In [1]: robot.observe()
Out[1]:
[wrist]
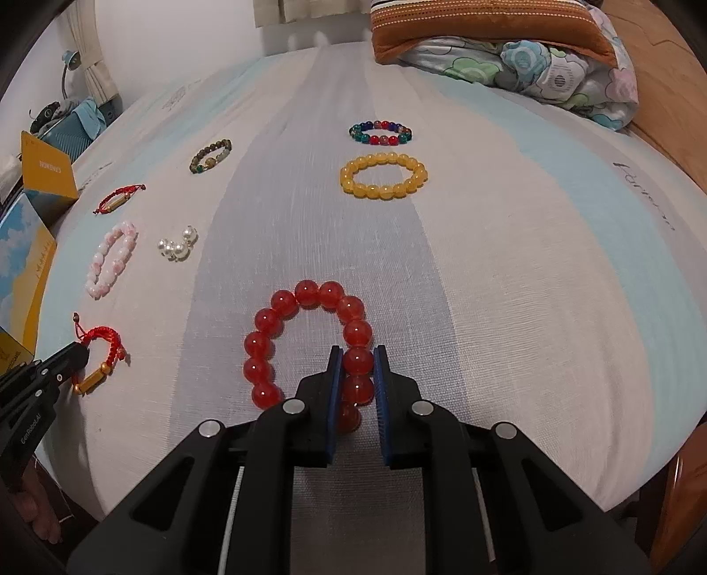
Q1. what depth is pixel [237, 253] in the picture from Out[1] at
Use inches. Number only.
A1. 6.5

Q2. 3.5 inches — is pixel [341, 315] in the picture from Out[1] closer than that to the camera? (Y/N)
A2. N

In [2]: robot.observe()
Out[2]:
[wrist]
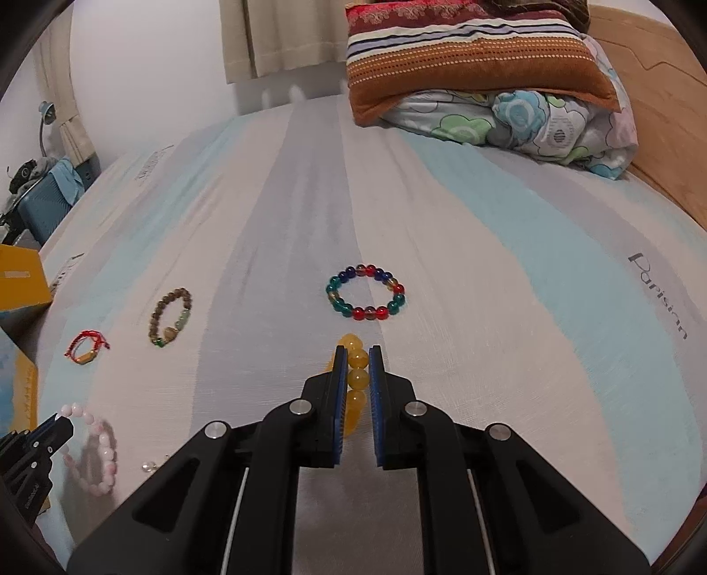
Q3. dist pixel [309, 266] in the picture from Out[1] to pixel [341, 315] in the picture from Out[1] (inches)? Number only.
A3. 1.6

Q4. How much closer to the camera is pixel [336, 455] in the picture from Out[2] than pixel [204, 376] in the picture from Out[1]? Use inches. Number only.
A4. 2.2

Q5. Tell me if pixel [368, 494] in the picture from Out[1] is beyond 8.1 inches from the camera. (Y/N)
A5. N

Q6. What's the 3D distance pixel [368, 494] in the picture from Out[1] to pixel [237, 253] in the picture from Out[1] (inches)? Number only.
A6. 6.1

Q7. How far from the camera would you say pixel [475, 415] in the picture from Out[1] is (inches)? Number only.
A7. 4.1

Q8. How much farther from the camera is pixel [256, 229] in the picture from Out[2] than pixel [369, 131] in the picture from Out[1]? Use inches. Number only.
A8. 2.1

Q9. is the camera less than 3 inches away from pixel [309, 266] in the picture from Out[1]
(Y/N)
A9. N

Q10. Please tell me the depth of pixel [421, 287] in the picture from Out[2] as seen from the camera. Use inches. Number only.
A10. 9.2

